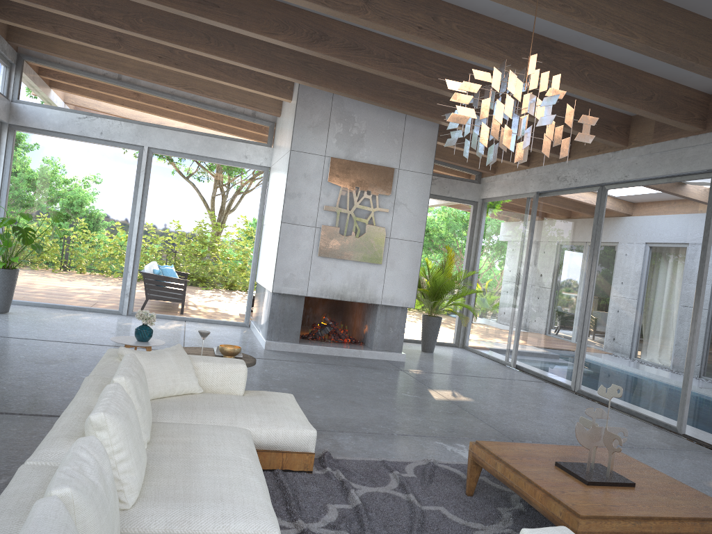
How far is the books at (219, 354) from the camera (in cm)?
516.1
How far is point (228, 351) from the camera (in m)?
5.155
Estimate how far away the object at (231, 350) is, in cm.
492.6
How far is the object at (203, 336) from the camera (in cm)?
476.1
